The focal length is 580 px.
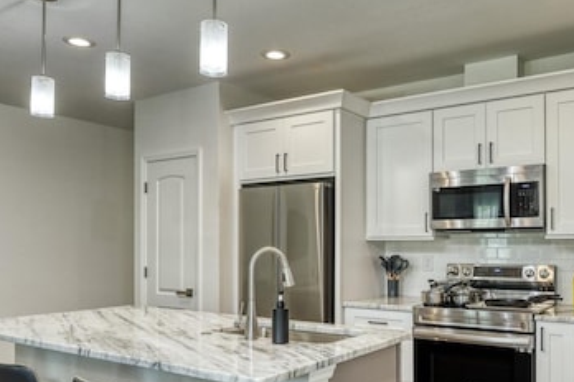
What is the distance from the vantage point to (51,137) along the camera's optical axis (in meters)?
5.79

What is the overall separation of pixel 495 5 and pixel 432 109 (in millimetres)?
1002

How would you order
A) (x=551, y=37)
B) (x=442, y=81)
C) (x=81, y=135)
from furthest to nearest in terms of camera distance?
(x=81, y=135), (x=442, y=81), (x=551, y=37)

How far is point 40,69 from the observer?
4.35m

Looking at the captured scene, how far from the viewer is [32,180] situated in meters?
5.61

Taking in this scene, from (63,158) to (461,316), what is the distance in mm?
4243

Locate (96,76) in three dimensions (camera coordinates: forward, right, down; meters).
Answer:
(4.51, -1.43, -0.86)

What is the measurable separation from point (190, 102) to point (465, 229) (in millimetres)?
2404

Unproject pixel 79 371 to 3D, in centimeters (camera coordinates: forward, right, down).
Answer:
(273, -96, 85)

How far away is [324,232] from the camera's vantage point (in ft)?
12.8

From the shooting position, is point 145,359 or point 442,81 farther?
point 442,81

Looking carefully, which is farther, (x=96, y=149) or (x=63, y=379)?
(x=96, y=149)

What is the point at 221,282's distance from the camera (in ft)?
14.5

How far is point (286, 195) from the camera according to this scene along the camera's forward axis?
4095mm

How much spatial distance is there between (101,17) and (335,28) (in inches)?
51.5

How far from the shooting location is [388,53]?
3792mm

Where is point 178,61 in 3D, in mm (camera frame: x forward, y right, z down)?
(4042, -729, -881)

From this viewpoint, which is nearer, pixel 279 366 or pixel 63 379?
pixel 279 366

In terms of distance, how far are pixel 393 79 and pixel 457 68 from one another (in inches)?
20.9

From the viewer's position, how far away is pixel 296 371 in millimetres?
1763

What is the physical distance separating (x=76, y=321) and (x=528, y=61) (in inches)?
127

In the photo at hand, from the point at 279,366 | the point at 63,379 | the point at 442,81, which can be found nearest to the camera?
the point at 279,366

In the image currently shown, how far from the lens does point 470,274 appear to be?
3920mm
